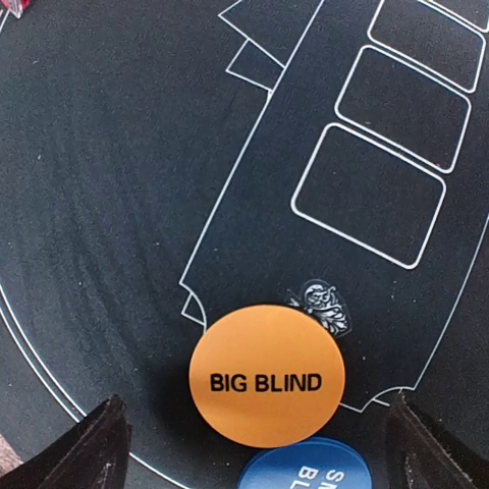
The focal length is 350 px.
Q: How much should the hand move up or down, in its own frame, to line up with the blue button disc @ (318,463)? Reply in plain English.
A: 0.021 metres down in the tool frame.
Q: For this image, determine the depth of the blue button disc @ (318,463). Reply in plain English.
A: About 0.100 metres.
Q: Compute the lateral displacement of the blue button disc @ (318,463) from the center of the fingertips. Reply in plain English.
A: That's 0.020 metres right.
